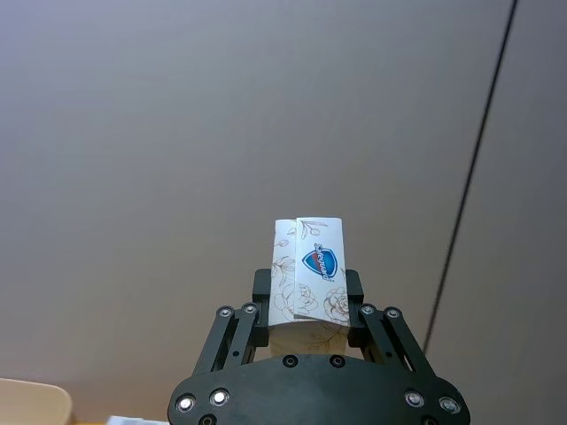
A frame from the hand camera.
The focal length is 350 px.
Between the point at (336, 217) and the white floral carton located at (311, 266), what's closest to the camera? It's the white floral carton located at (311, 266).
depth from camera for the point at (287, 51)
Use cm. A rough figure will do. Depth: 31 cm.
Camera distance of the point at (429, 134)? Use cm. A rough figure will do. Estimated at 32 cm.
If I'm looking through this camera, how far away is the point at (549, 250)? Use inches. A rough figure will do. I'd say 14 in.
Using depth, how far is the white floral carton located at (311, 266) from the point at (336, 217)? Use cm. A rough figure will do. Best guess: 20 cm.
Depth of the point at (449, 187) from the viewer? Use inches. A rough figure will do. Looks like 13 in.
